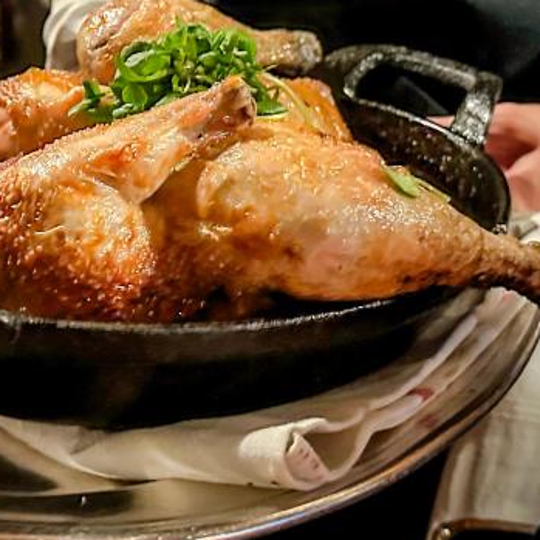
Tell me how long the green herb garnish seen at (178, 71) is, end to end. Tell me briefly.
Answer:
My estimate is 8.7 cm.
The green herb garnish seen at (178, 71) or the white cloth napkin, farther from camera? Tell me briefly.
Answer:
Farther: the green herb garnish
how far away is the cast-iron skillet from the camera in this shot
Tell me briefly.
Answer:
Approximately 69.6 cm.
